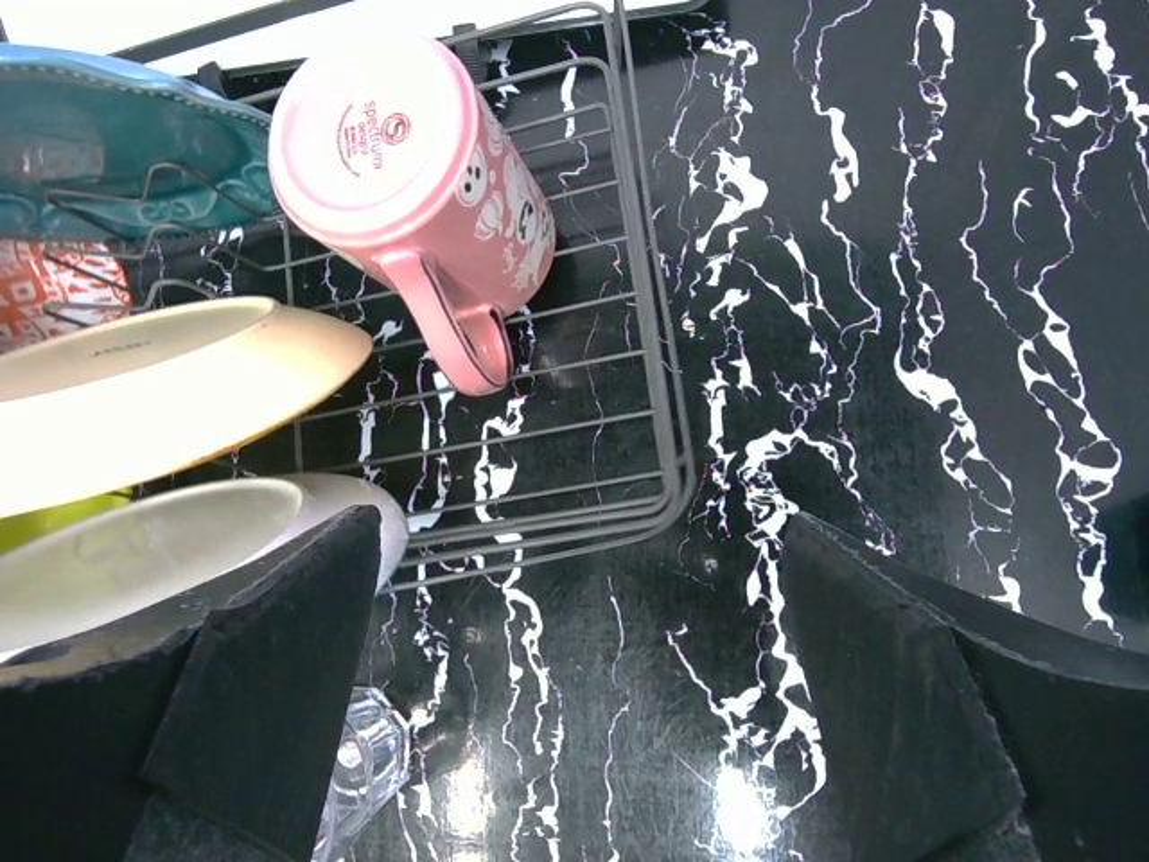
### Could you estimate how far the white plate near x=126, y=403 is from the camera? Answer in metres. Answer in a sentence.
In this image, the depth of the white plate near x=126, y=403 is roughly 0.236 m.

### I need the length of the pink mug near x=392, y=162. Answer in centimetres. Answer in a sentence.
The longest side of the pink mug near x=392, y=162 is approximately 13.4 cm.

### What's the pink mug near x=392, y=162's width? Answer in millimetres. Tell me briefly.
The pink mug near x=392, y=162 is approximately 77 mm in width.

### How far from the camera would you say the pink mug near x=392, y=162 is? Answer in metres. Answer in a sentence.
The z-distance from the camera to the pink mug near x=392, y=162 is 0.255 m.

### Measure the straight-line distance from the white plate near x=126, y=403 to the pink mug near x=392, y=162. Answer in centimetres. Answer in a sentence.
Taking depth into account, the white plate near x=126, y=403 and the pink mug near x=392, y=162 are 12.4 cm apart.

